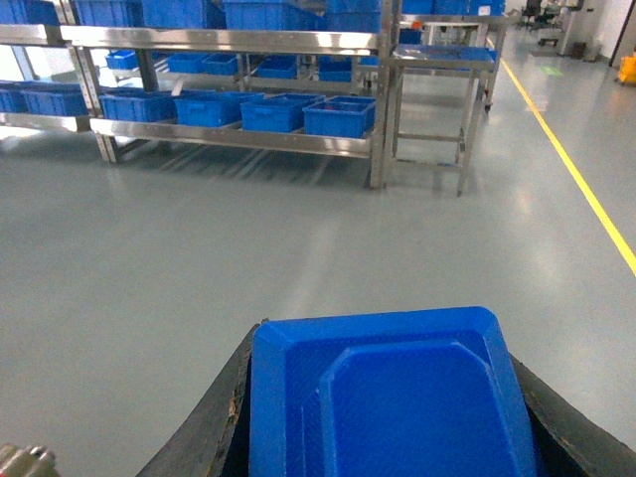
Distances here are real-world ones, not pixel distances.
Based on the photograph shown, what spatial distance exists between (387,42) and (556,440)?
2341 millimetres

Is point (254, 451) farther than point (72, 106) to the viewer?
No

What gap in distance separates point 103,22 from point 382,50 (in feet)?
5.290

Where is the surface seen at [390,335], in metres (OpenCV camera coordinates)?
(0.010, 0.015, 0.068)

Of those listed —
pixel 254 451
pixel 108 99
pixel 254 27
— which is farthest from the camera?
pixel 108 99

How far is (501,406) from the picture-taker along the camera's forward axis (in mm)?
70

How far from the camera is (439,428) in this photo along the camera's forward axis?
0.206 feet

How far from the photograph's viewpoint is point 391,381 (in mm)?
64

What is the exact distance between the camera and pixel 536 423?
0.070 m

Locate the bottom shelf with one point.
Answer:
(234,137)

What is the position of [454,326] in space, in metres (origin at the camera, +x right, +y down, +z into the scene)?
(0.022, 0.014, 0.071)

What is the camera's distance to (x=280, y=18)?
2112mm

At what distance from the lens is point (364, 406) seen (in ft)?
0.206

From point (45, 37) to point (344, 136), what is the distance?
189.8cm

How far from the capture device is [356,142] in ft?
7.605

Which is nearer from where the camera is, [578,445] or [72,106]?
[578,445]

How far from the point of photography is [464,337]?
69 mm

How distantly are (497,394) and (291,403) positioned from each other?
0.036 metres
